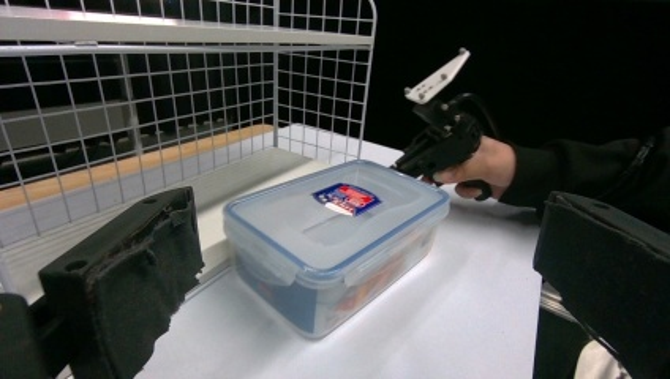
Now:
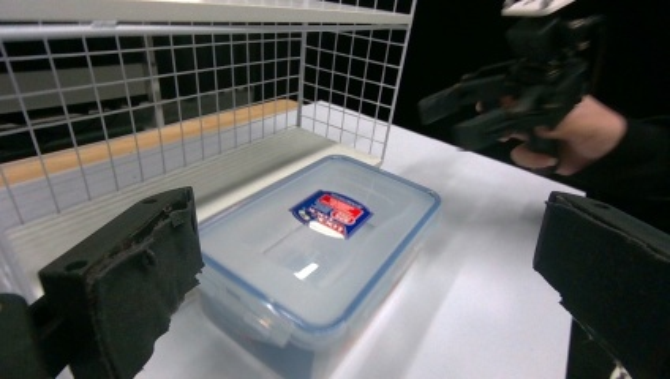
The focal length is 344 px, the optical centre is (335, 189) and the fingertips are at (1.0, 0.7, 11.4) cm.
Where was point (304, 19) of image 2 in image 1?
[275, 40]
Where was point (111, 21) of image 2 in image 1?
[88, 41]
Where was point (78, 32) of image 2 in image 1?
[56, 49]
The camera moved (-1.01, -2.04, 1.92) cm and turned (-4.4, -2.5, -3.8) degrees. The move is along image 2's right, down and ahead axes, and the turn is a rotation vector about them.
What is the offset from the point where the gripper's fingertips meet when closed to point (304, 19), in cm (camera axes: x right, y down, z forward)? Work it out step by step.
Same point in image 1: (275, 40)
Lens distortion: small
With the camera's turn undone = (275, 40) rotated by (4.4, 2.5, 3.8) degrees = (300, 5)
Shift in y = 5 − 19 = -14 px
Pixels from centre = 5 − 189 = -184 px
Depth = (focal length × move down − pixels from centre × move ahead) / shift = (344 × (-2.04) − (-184) × 1.92) / (-14) = (-701.76 − (-353.28)) / (-14) = -348.48 / (-14) = 24.9 cm
Right of the camera = (x − centre x) × depth / focal length = (304 − 335) × 24.9 / 344 = -2.2 cm
Down from the camera = (y − centre y) × depth / focal length = (19 − 189) × 24.9 / 344 = -12.3 cm
From the fingertips = (right, down, depth) − fingertips = (-2.2, -12.3, 24.9) − (1.0, 0.7, 11.4) = (-3.2, -13.0, 13.5) cm
Would the fingertips close on that exact spot? no
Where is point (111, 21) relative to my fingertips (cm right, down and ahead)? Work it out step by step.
Same point in image 1: (88, 41)
Lens distortion: small
With the camera's turn undone = (88, 41) rotated by (4.4, 2.5, 3.8) degrees = (112, -2)
Shift in y = -2 − 21 = -23 px
Pixels from centre = -2 − 189 = -191 px
Depth = (focal length × move down − pixels from centre × move ahead) / shift = (344 × (-2.04) − (-191) × 1.92) / (-23) = (-701.76 − (-366.72)) / (-23) = -335.04 / (-23) = 14.6 cm
Right of the camera = (x − centre x) × depth / focal length = (111 − 335) × 14.6 / 344 = -9.5 cm
Down from the camera = (y − centre y) × depth / focal length = (21 − 189) × 14.6 / 344 = -7.1 cm
From the fingertips = (right, down, depth) − fingertips = (-9.5, -7.1, 14.6) − (1.0, 0.7, 11.4) = (-10.5, -7.8, 3.2) cm
Would the fingertips close on that exact spot? no
